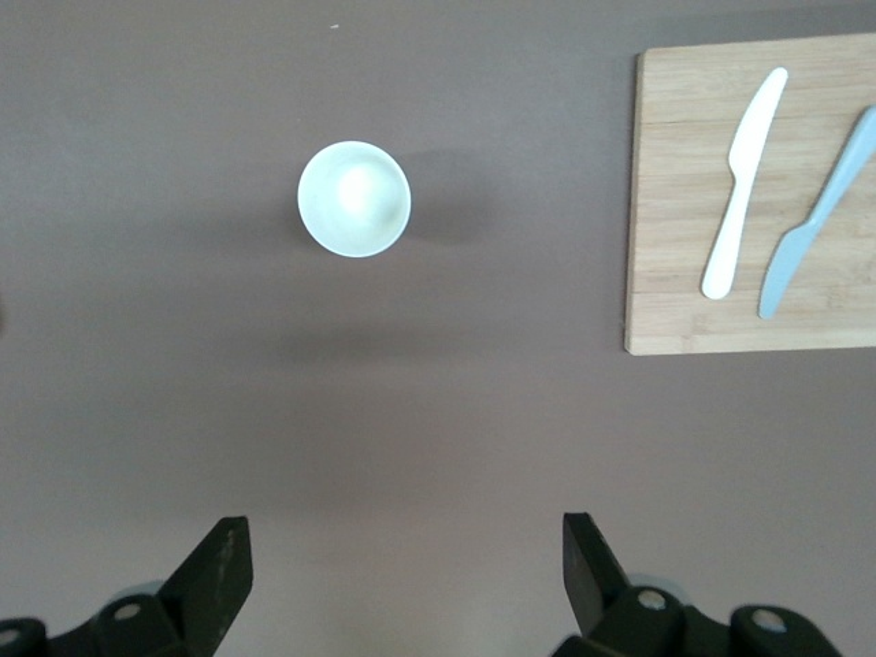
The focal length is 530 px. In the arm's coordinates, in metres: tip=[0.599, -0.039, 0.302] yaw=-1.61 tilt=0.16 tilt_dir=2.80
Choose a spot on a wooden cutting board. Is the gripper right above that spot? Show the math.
Wooden cutting board: at (694, 92)
Spot straight below the gripper: (442, 305)
Gap right in the image ~ 0.189 m
Gap up in the image ~ 0.165 m
Image right, in the arm's axes = (cos(yaw), sin(yaw)) = (cos(-1.61), sin(-1.61)) = (-0.039, -0.999)
Image up, in the arm's axes = (-sin(yaw), cos(yaw)) = (0.999, -0.039)
Move = gap right * image right + gap up * image up = 0.189 * (-0.039, -0.999) + 0.165 * (0.999, -0.039) = (0.157, -0.195) m
New position = tip + move = (0.599, -0.039) + (0.157, -0.195) = (0.756, -0.234) m
Distance to move = sqrt(0.157**2 + (-0.195)**2) = 0.250 m
Lined up (within 0.02 m)? 0.250 >= 0.02, so no
